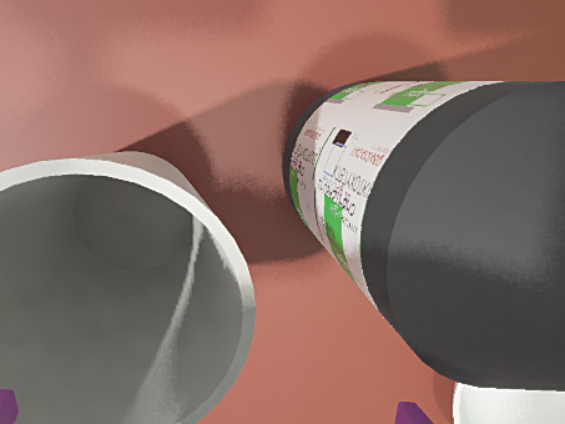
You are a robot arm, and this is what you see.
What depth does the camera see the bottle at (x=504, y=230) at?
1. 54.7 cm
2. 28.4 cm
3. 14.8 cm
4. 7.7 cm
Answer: 4.
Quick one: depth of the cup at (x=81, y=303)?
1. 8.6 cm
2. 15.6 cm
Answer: 2.
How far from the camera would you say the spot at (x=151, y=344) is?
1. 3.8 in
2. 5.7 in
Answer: 2.
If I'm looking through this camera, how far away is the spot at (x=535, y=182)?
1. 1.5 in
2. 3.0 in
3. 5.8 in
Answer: 2.
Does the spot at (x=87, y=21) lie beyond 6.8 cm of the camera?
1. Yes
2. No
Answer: 1.
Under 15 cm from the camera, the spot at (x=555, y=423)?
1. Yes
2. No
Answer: 2.
